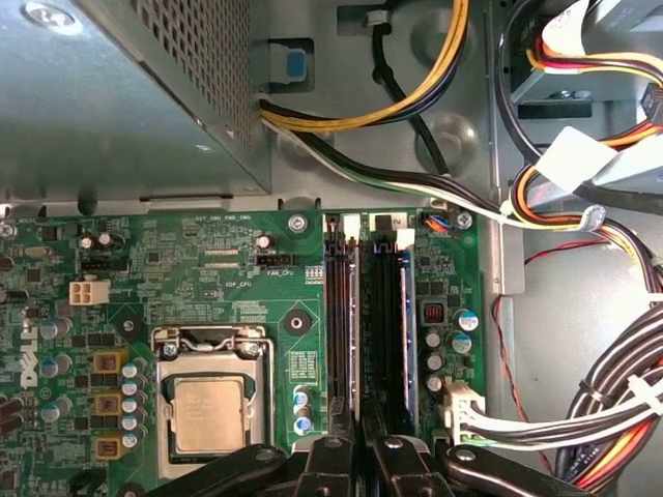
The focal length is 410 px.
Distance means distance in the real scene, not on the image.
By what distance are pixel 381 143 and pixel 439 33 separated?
0.196 ft

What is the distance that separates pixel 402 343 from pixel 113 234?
13.5 cm

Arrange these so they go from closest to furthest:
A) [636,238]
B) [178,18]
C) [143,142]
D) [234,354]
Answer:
1. [178,18]
2. [143,142]
3. [636,238]
4. [234,354]

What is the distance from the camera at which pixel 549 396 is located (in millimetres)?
191

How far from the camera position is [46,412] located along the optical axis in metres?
0.178

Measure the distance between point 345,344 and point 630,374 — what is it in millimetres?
97

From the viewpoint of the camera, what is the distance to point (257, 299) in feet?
0.596

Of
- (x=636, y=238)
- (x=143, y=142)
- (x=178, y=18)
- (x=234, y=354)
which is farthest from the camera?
(x=234, y=354)

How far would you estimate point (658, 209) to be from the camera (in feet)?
0.376

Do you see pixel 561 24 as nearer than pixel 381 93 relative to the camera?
Yes

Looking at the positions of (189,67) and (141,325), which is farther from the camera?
(141,325)

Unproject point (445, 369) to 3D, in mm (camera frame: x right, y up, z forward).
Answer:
(48, -48, 170)

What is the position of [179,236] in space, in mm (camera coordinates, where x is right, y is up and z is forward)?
(-67, 8, 184)

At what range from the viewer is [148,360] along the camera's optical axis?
0.180 m

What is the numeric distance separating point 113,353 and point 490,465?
0.155 m

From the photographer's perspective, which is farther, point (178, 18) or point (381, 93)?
point (381, 93)

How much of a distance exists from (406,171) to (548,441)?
115 millimetres

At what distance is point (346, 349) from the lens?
0.167 meters

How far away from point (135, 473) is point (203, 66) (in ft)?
0.567

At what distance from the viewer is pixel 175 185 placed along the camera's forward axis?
0.546 ft

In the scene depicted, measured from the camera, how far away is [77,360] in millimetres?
183

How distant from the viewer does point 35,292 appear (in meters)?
0.184

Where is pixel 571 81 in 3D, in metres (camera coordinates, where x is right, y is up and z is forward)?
(0.098, 0.070, 0.164)
